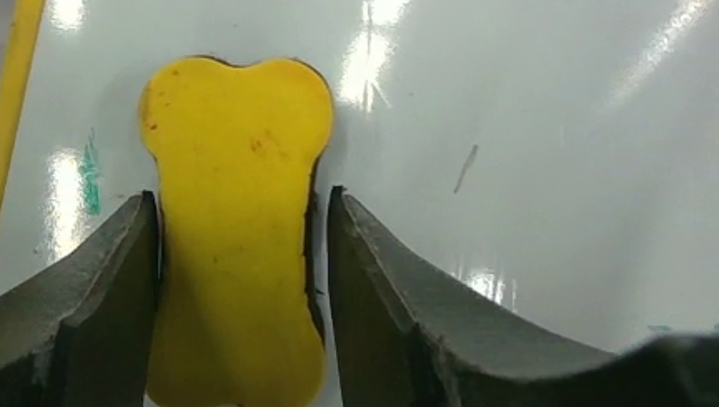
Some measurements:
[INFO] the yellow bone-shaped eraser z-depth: 0.138 meters
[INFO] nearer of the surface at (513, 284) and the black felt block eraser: can't see any black felt block eraser
